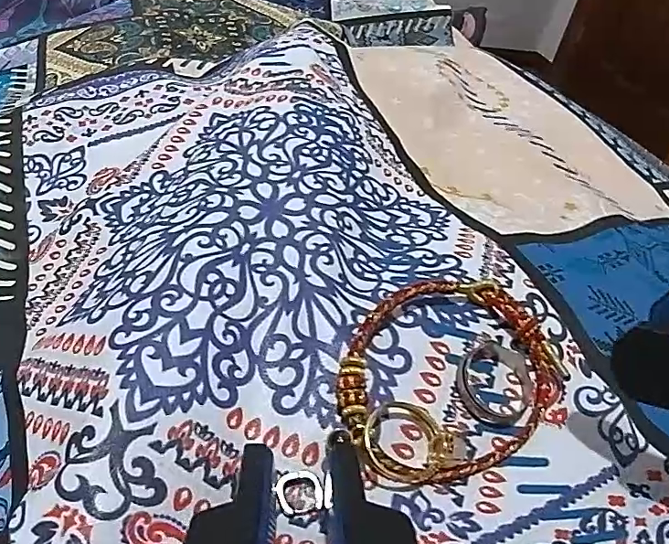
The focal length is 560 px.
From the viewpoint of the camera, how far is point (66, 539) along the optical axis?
9.4 centimetres

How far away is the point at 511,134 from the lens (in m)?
0.296

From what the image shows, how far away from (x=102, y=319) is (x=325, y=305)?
0.059 m

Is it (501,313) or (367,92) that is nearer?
(501,313)

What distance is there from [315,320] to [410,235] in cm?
5.9

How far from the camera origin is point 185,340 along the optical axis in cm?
12.9

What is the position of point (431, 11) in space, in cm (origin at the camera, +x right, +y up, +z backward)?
(10.4, 27.4, -54.1)

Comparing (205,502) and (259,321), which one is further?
(259,321)

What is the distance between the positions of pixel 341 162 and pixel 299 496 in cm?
11.6

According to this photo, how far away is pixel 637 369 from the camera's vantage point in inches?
4.56

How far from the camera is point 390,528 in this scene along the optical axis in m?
0.090

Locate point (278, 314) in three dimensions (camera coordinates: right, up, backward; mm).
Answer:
(-14, -10, -140)

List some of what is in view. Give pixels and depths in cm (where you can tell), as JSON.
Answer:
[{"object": "blue patchwork bedspread", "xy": [212, 210], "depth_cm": 16.2}, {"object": "red-and-gold braided bracelet", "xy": [354, 389]}]

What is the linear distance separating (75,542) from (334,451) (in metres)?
0.058

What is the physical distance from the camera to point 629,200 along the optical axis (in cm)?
26.9

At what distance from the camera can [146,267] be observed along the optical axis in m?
0.150

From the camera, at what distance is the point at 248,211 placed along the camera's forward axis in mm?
160

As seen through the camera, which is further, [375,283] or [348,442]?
[375,283]
